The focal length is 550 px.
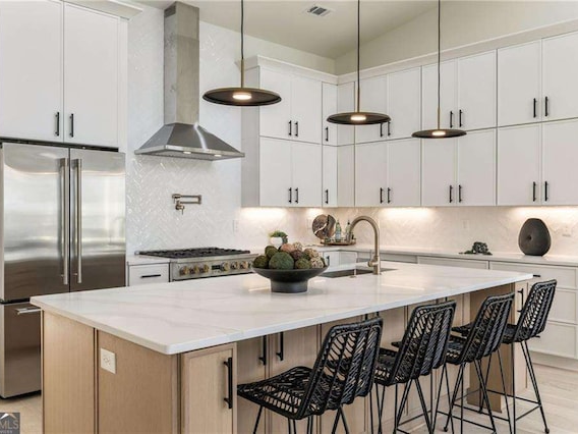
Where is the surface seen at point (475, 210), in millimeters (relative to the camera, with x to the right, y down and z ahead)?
(1985, -70, 5893)

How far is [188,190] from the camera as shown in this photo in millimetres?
5630

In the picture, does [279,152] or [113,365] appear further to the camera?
[279,152]

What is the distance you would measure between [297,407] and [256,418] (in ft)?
1.53

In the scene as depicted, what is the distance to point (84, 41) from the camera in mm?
4254

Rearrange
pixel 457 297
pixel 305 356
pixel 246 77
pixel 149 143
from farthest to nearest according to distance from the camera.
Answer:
1. pixel 246 77
2. pixel 149 143
3. pixel 457 297
4. pixel 305 356

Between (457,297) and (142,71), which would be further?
(142,71)

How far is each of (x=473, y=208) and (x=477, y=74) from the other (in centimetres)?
139

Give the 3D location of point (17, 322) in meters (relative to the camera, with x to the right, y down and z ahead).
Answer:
(-1.92, 0.74, 3.87)

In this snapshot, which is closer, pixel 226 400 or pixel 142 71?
pixel 226 400

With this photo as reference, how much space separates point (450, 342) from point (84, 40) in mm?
3443

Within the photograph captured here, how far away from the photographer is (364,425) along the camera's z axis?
3.13m

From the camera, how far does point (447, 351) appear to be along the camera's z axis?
2.87 meters

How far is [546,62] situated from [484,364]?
2826 mm

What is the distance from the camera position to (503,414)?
12.2 feet

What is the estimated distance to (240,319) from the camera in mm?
2220

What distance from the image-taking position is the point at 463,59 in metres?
5.57

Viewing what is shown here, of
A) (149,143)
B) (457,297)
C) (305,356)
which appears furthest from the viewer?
(149,143)

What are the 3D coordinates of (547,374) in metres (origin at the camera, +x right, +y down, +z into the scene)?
(2.16, 1.31, 4.63)

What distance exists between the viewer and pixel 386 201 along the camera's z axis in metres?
6.28

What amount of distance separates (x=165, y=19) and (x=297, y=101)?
1695mm

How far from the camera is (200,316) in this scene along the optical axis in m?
2.29

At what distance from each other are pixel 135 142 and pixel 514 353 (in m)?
3.68
